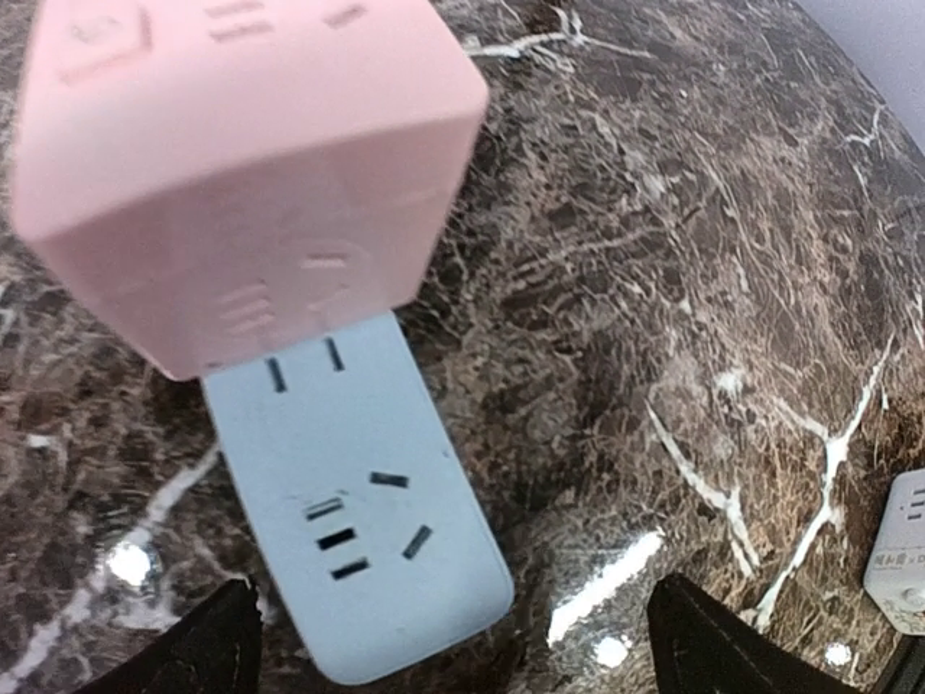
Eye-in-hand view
The distance separating the pale blue power strip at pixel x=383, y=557 from the fingertips is 0.8 inches.
Relative to my fingers, the pink plastic socket cube is on my left.
In tool coordinates, the vertical delta from the gripper's pointing axis to the pink plastic socket cube is 3.3 inches up.
